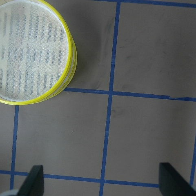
1. you're the gripper. is the steamer @ x=19, y=55 less than 20 centimeters from your fingertips? Yes or no?
no
